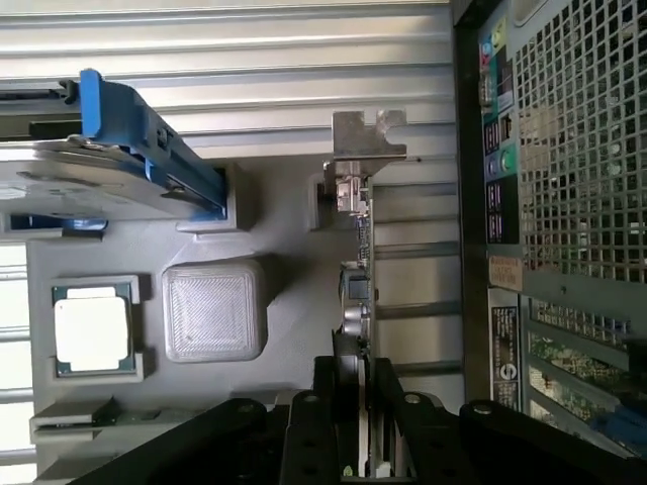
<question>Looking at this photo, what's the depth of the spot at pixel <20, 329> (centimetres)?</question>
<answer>25.4 cm</answer>
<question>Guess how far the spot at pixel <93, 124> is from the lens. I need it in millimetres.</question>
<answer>93 mm</answer>
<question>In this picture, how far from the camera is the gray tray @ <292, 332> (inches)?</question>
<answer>9.9 in</answer>
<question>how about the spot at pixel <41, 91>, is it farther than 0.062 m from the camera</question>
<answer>yes</answer>
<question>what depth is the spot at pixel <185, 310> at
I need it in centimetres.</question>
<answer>11.3 cm</answer>
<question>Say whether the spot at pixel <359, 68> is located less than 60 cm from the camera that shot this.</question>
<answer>yes</answer>
